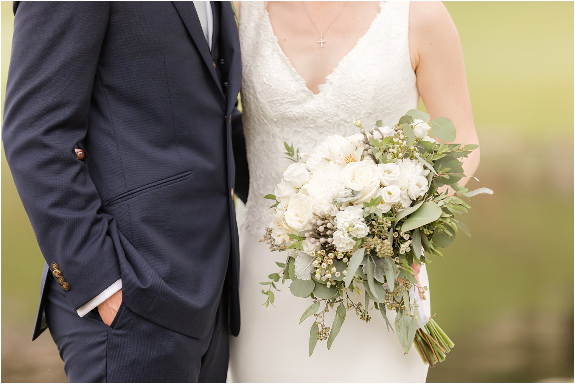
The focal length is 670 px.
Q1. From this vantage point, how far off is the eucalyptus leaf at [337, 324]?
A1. The eucalyptus leaf at [337, 324] sits 91.8cm from the camera.

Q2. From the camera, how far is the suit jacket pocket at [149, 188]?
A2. The suit jacket pocket at [149, 188] has a depth from the camera of 99.4cm.

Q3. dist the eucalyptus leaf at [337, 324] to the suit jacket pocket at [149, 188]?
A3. As the crow flies, the eucalyptus leaf at [337, 324] to the suit jacket pocket at [149, 188] is 33.7cm.

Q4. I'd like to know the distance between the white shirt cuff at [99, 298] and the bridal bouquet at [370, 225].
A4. The direct distance between the white shirt cuff at [99, 298] and the bridal bouquet at [370, 225] works out to 39.3cm.

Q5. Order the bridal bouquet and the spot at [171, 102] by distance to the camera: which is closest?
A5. Of the bridal bouquet and the spot at [171, 102], the lower depth value goes to the bridal bouquet.

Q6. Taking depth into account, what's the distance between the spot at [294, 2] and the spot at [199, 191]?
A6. As the crow flies, the spot at [294, 2] to the spot at [199, 191] is 40.9cm.

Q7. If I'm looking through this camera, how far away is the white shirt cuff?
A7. The distance from the camera to the white shirt cuff is 94.7cm.

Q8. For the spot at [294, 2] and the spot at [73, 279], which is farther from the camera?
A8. Given the spot at [294, 2] and the spot at [73, 279], the farther one from the lens is the spot at [294, 2].

